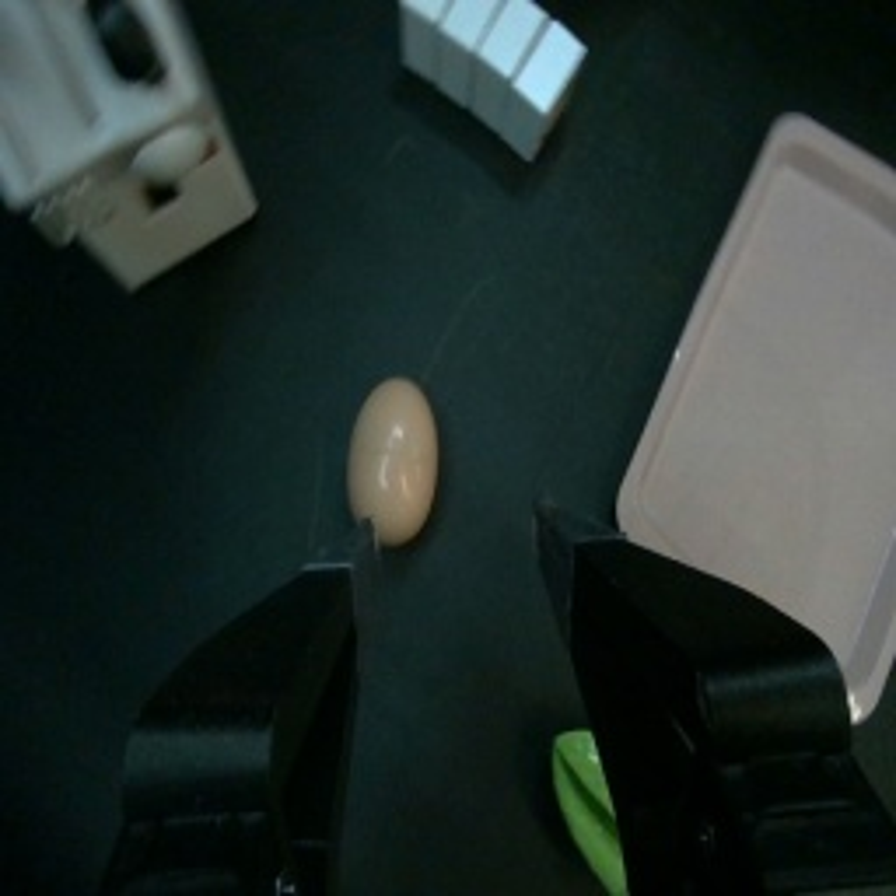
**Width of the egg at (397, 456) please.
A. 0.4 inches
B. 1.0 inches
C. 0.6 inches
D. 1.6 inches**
D. 1.6 inches

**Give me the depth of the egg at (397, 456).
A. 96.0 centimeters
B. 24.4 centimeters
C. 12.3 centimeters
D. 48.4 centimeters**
B. 24.4 centimeters

